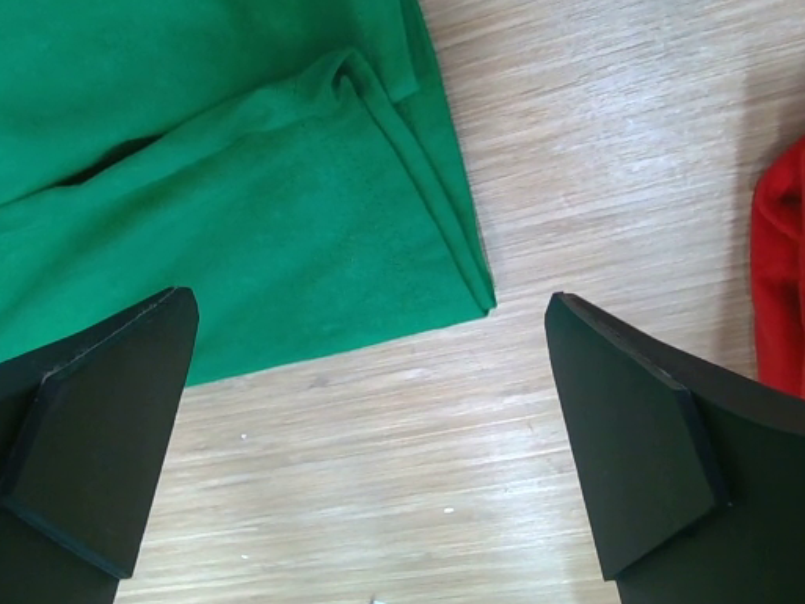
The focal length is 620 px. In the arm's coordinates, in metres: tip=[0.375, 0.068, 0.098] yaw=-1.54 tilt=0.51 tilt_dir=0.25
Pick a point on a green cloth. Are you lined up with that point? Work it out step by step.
Green cloth: pixel (157, 76)
Going straight down, the gripper lands at: (396, 201)
Gap right in the image: about -0.083 m
Gap up in the image: about 0.044 m
Image right, in the arm's axes = (cos(yaw), sin(yaw)) = (cos(-1.54), sin(-1.54)) = (0.031, -1.000)
Image up, in the arm's axes = (-sin(yaw), cos(yaw)) = (1.000, 0.031)
Move = gap right * image right + gap up * image up = -0.083 * (0.031, -1.000) + 0.044 * (1.000, 0.031) = (0.041, 0.084) m
Target = tip + move = (0.375, 0.068) + (0.041, 0.084) = (0.416, 0.152) m
Length of the move = sqrt(0.041^2 + 0.084^2) = 0.093 m
Lined up (within 0.02 m)? 0.093 >= 0.02, so no
